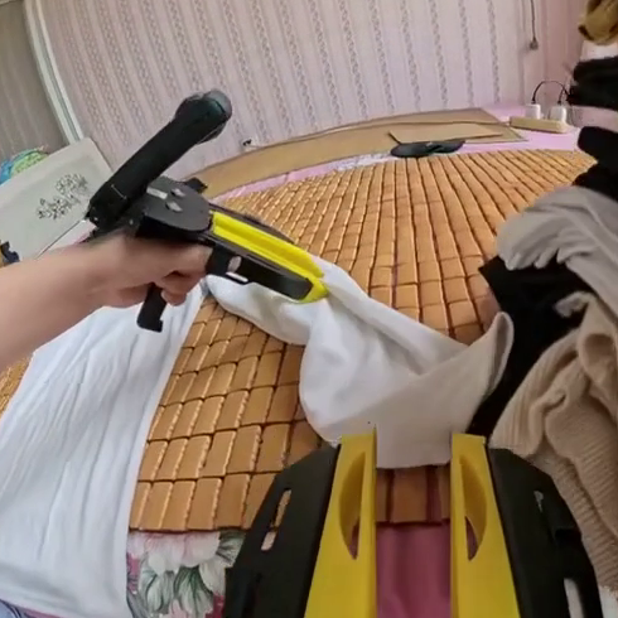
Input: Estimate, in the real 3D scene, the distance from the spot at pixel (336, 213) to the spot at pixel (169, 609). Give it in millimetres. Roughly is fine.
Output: ~644 mm
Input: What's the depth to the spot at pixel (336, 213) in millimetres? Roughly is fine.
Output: ~686 mm
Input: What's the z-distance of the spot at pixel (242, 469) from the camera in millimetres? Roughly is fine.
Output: ~265 mm
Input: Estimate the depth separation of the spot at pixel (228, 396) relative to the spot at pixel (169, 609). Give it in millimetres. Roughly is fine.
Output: ~141 mm
